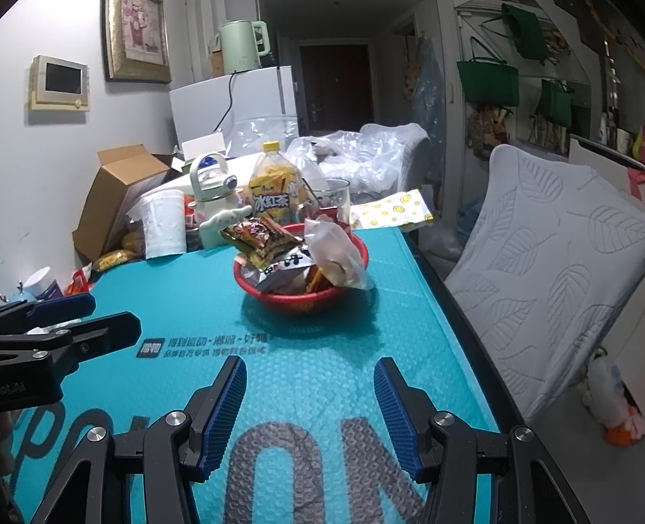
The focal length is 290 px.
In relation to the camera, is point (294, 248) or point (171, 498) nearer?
point (171, 498)

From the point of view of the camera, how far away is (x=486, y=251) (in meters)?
0.563

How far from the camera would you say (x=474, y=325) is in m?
0.542

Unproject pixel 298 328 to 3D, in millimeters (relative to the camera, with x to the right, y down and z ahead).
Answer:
(-29, 82, 342)

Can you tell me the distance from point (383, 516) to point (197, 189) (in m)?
0.525

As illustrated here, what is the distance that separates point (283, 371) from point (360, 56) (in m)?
4.106

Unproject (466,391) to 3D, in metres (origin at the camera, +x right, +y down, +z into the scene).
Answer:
(0.145, 0.124, 0.235)

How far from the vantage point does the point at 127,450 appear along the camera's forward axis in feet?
0.183

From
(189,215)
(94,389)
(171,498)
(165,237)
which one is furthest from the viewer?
(189,215)

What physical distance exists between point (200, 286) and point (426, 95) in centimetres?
218.4

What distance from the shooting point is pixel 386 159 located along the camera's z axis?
0.686 meters

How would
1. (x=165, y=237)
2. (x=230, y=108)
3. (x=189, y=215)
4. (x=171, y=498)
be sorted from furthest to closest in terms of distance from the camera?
(x=230, y=108) → (x=189, y=215) → (x=165, y=237) → (x=171, y=498)

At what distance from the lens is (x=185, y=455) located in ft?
0.195

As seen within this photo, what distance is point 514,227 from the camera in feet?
1.636

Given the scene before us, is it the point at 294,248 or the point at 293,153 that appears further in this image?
the point at 293,153

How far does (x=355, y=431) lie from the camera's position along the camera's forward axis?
8.64 inches

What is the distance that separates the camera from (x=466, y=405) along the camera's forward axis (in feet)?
0.731

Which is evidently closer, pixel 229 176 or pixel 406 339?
pixel 406 339

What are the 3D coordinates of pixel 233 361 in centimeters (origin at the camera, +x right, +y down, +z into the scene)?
(-3.7, 4.1, 10.9)

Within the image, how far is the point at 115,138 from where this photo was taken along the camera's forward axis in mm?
682

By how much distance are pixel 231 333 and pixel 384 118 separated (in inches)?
147.41

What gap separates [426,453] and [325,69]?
13.613 feet

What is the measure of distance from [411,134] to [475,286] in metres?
0.439
